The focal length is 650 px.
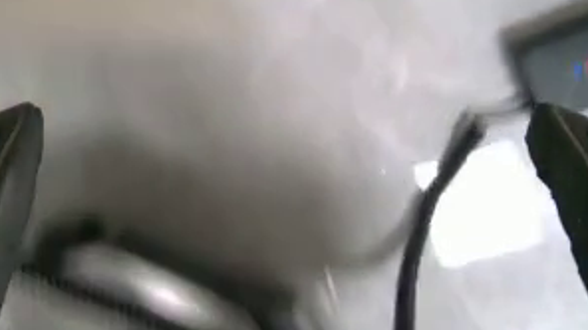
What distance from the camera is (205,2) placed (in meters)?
0.676

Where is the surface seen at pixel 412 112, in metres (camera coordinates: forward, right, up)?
(0.689, 0.121, 0.056)

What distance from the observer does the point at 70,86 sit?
2.304 feet

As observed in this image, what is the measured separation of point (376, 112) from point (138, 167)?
0.880ft

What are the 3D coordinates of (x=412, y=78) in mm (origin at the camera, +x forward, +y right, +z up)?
(680, 120, 90)

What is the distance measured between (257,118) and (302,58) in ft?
0.267

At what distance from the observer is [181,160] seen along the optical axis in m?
0.710

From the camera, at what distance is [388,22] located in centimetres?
66.7

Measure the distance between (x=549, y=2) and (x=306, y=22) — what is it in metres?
0.237

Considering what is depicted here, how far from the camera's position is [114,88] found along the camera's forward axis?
0.699 m

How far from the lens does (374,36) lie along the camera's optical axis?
67.2 cm

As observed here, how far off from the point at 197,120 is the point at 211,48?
3.14 inches

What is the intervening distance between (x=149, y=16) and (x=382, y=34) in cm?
24.4

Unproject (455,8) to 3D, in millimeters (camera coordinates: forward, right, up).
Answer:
(660, 160, 157)

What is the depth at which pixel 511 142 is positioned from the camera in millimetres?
679

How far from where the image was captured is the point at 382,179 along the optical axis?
0.715 metres

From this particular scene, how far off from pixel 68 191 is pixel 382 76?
373 millimetres

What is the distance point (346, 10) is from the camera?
666 mm
